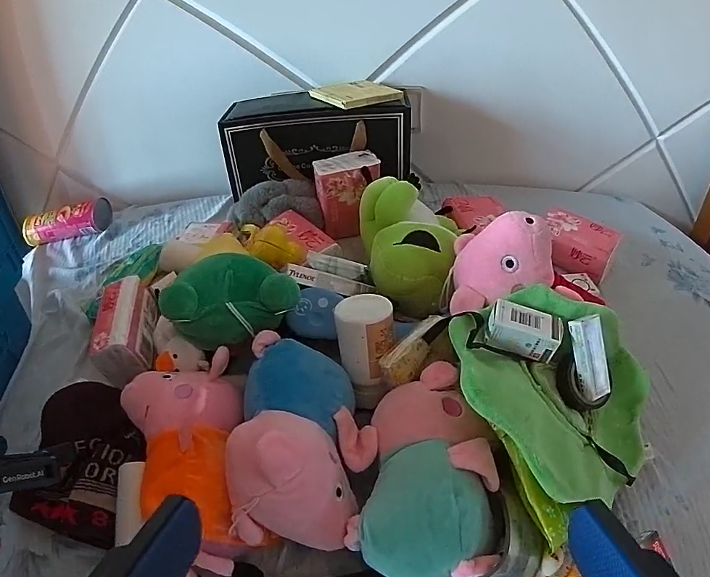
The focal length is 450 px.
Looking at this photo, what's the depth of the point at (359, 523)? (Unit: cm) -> The distance from the camera to the point at (359, 523) is 28.7 centimetres.
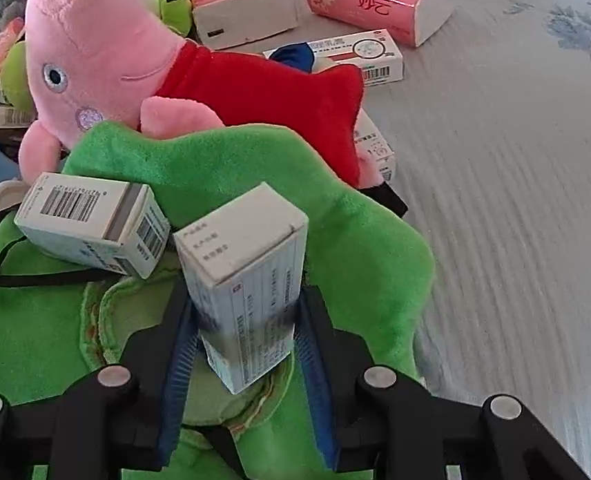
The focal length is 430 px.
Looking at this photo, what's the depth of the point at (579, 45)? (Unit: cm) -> The distance from the camera to the point at (579, 45) is 30.8 centimetres.
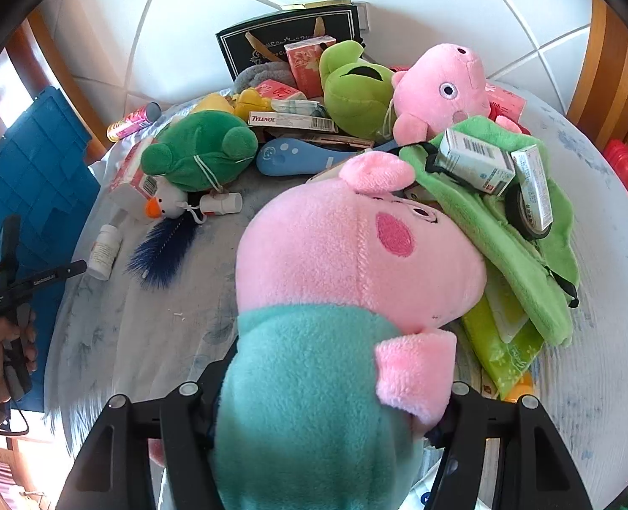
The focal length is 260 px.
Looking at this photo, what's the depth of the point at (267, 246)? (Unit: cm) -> The distance from the camera to the point at (267, 246) is 8.4 centimetres.
